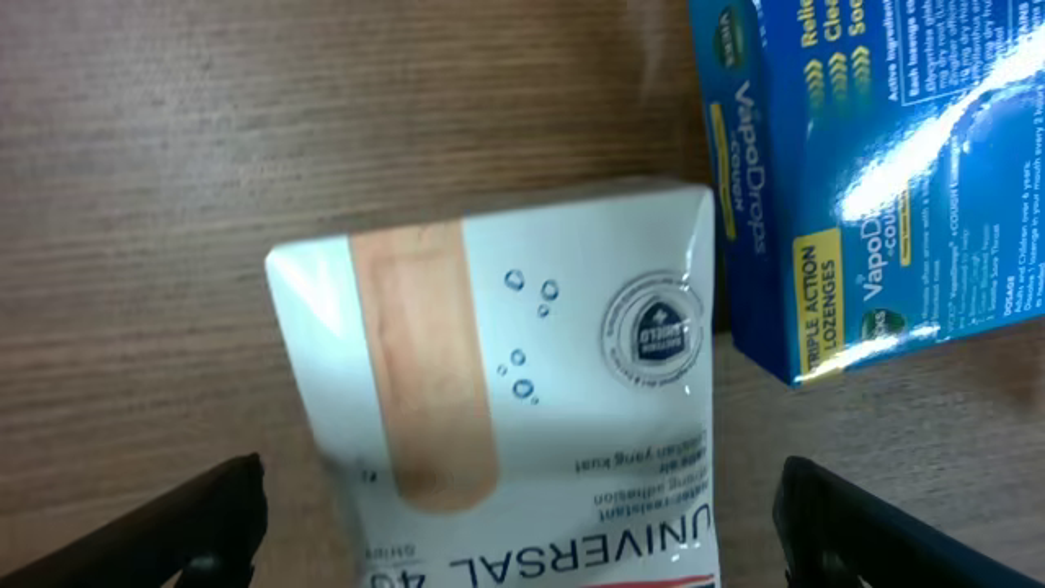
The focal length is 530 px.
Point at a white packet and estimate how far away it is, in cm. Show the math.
Location: (498, 334)
Edge pixels: (299, 390), (711, 384)
Span in the image = √((711 − 299)² + (390 − 384)²) = 412 px
Real span ≈ 7.6 cm
Depth = focal length × real span ÷ span in the image = 530 × 7.6 ÷ 412 = 9.8 cm
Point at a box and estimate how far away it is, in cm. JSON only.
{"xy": [876, 95], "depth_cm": 10.2}
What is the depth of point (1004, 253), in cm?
11.4
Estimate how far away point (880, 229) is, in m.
0.109
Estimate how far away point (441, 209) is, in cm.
13.1
